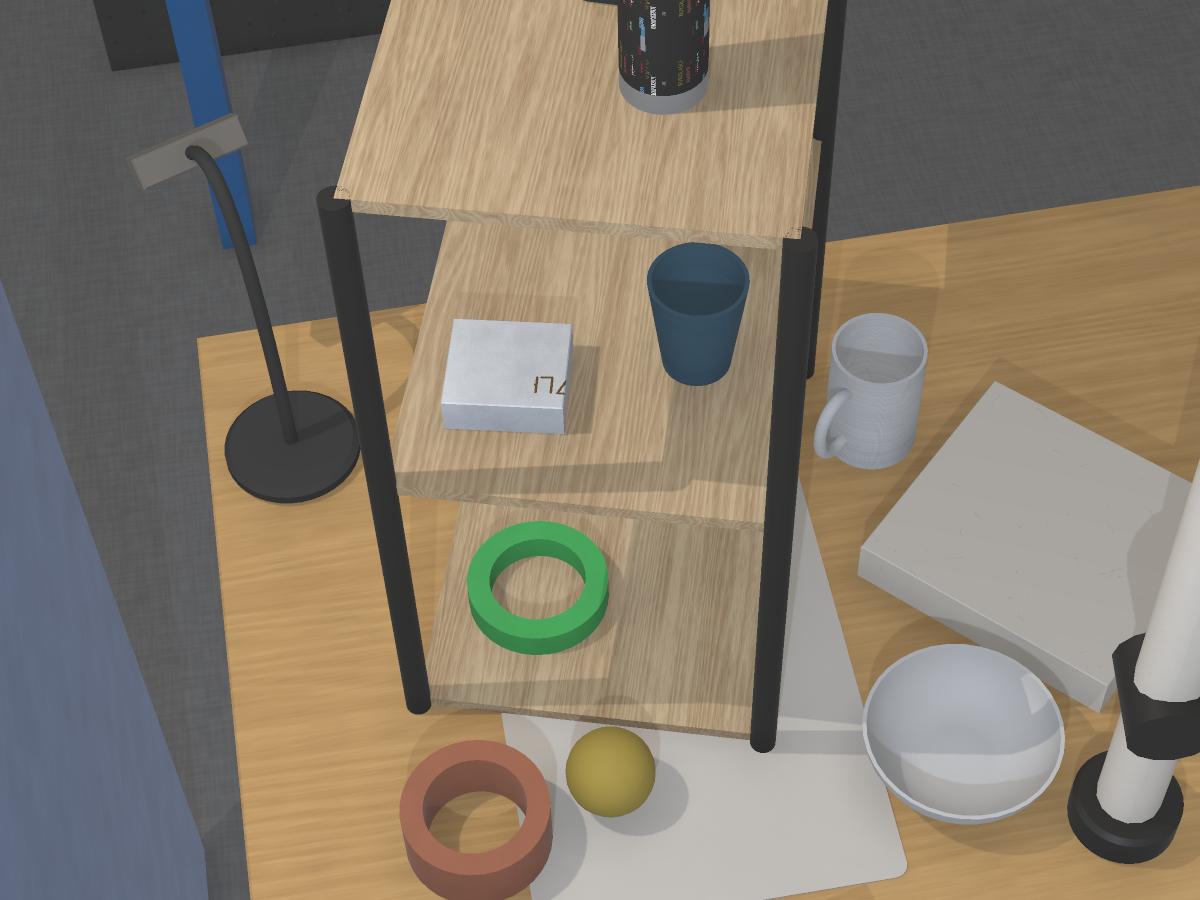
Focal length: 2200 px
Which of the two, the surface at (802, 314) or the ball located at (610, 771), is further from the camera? The ball located at (610, 771).
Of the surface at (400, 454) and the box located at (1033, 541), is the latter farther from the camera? Yes.
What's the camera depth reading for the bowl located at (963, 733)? 5.5 feet.
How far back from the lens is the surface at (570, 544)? 5.7 feet.
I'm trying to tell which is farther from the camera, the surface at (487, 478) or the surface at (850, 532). The surface at (850, 532).
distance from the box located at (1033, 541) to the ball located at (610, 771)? 1.3 feet.
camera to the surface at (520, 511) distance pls 5.9 feet.
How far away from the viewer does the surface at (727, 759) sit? 5.5 feet.
